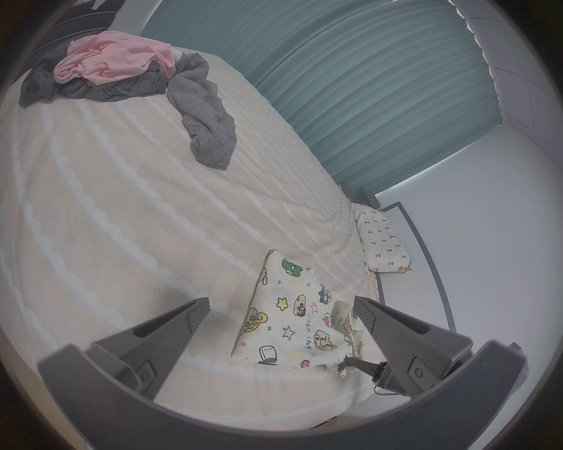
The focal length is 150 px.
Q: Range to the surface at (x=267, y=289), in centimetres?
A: around 23.8 cm
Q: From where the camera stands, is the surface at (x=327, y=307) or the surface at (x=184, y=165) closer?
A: the surface at (x=184, y=165)
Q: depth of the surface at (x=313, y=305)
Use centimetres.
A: around 29.2 cm
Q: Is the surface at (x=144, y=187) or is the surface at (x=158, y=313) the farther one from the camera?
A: the surface at (x=144, y=187)
